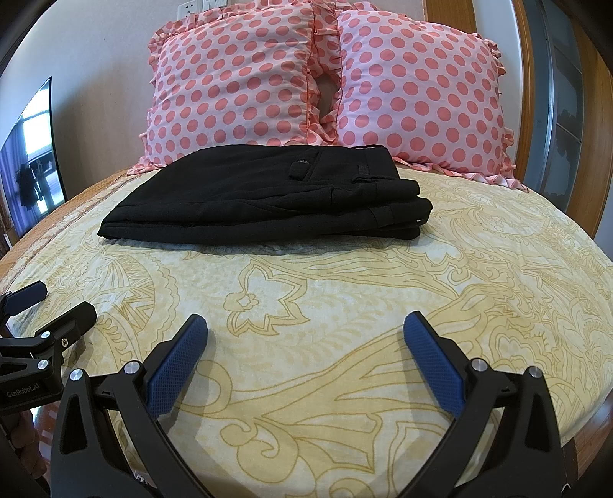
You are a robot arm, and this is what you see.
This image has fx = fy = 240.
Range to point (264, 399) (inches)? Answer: I'd say 3.3 inches.
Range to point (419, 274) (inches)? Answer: I'd say 5.7 inches.
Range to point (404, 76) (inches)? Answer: I'd say 12.5 inches.
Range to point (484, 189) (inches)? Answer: I'd say 12.4 inches.
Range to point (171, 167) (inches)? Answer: I'd say 11.1 inches.
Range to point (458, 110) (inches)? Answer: I'd say 12.4 inches.
